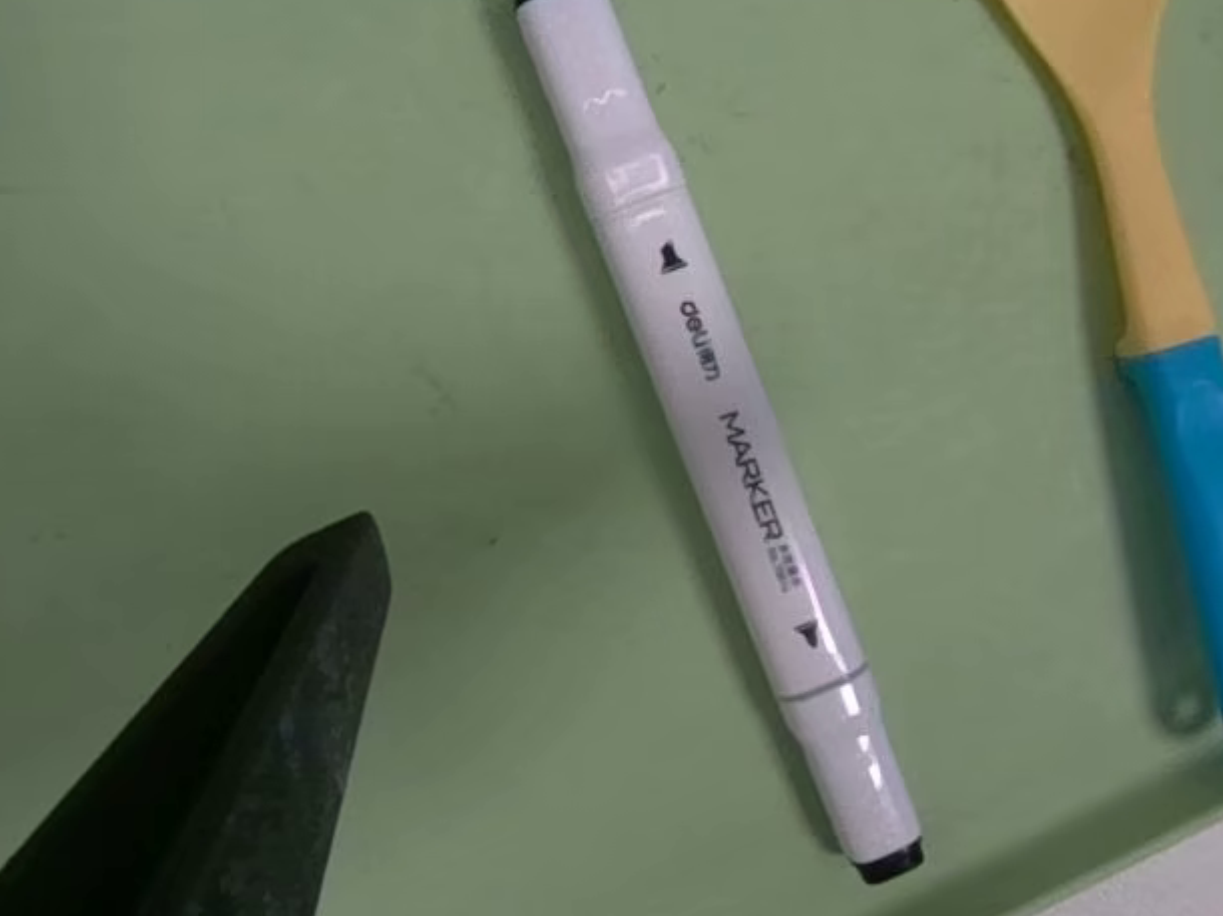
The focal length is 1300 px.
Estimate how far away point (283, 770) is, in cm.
9.6
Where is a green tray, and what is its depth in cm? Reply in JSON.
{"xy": [49, 261], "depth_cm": 19.3}
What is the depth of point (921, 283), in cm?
21.4
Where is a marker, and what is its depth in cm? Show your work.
Location: (628, 171)
Edges: (674, 433), (766, 398)
Span in the image = √((766 - 674)² + (433 - 398)²) = 98 px
Real span ≈ 1.5 cm
Distance from the camera = focal length · real span / span in the image = 1300 · 1.5 / 98 = 19.9 cm
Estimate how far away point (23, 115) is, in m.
0.189
